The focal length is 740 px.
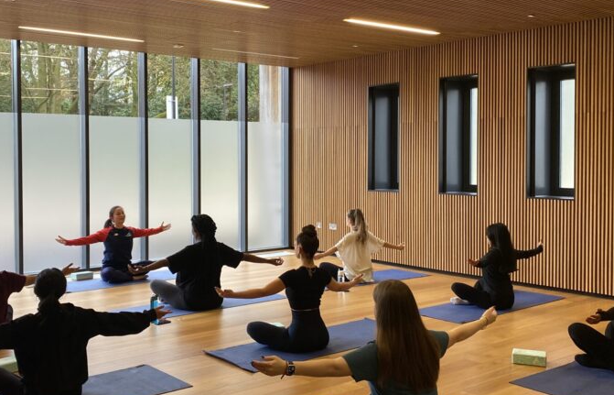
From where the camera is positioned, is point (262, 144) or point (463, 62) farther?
point (262, 144)

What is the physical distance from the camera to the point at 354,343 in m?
5.76

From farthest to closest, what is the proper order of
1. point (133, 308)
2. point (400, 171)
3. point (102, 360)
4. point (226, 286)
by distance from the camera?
point (400, 171), point (226, 286), point (133, 308), point (102, 360)

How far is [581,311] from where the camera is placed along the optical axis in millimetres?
7111

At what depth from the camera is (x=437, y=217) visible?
9.59 m

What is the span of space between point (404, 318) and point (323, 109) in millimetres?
8450

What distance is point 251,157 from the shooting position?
1127cm

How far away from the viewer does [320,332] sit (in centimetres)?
545

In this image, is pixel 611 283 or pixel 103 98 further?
pixel 103 98

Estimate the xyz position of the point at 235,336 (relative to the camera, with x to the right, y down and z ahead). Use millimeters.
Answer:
(-587, 1145, 5998)

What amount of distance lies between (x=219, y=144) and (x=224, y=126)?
0.29 metres

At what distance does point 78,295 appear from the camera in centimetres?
784

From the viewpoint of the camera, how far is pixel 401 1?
6.86 m

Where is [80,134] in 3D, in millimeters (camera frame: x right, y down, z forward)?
(-2933, -818, 9417)

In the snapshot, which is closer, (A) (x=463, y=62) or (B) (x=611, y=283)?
(B) (x=611, y=283)

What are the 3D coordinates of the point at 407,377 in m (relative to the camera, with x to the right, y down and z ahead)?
(0.41, 0.73, 2.99)

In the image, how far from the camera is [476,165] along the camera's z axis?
9469 mm

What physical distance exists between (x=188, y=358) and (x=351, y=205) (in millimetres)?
5774

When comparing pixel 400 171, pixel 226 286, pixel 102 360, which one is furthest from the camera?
pixel 400 171

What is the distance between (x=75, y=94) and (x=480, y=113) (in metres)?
5.06

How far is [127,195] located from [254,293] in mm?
5164

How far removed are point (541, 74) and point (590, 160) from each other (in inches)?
48.4

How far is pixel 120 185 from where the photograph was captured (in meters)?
9.79
